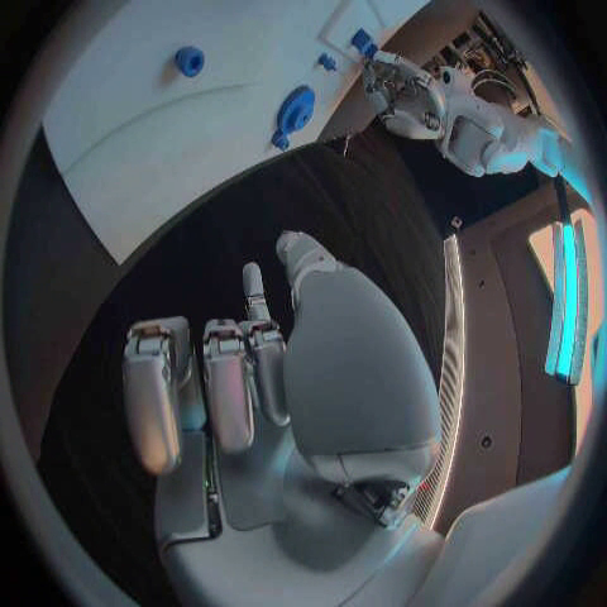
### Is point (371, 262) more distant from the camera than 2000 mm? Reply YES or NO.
NO

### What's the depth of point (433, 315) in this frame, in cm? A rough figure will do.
124 cm

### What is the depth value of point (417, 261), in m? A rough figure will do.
1.25 m

